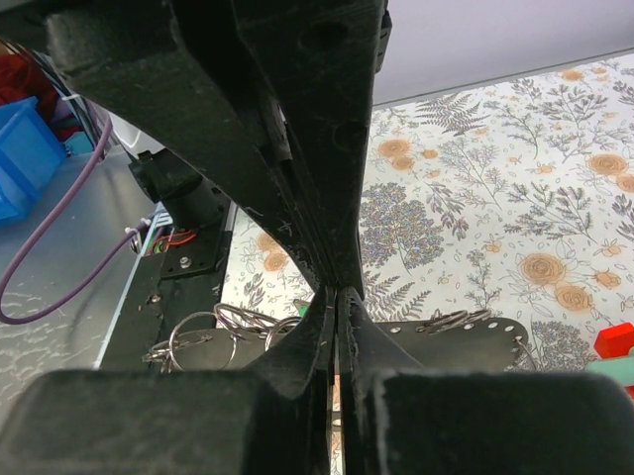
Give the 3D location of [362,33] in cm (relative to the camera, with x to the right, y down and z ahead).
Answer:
(0.8, -3.4, 7.2)

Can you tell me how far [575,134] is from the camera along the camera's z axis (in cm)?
53.1

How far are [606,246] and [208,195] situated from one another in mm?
455

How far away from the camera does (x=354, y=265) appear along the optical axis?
0.453 ft

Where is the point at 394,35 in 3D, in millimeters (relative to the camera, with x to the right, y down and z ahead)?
(131, -341, 716)

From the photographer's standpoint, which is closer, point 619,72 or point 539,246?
point 539,246

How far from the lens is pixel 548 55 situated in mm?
739

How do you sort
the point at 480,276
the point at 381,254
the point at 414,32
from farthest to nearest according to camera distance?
the point at 414,32
the point at 381,254
the point at 480,276

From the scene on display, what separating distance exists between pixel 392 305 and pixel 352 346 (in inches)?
13.27

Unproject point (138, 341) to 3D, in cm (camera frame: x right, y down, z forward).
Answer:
(-19.0, 11.2, 46.5)

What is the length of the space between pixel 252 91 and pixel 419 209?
1.417 feet

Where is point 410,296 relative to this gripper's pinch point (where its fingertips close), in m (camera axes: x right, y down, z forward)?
(0.086, 0.038, 0.271)

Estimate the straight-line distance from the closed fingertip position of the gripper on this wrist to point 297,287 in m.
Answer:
0.321

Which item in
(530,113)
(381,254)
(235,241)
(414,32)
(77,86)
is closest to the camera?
(77,86)

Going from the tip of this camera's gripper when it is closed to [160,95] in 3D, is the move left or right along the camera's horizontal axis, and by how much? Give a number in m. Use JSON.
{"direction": "left", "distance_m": 0.035}

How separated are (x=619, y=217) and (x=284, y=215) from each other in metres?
0.440

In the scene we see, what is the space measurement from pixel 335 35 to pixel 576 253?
1.378 ft

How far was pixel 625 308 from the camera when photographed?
35.3 centimetres

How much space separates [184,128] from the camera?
89mm

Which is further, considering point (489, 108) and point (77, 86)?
point (489, 108)

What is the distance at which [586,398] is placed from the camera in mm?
31

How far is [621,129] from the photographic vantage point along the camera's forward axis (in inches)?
20.25

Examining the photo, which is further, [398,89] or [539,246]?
[398,89]

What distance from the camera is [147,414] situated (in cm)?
3.3

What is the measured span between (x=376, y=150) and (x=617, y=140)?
0.993 ft

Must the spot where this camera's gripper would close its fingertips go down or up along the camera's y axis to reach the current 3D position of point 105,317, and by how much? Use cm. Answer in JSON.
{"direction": "down", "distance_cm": 7.3}

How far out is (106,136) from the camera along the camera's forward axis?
0.447 metres
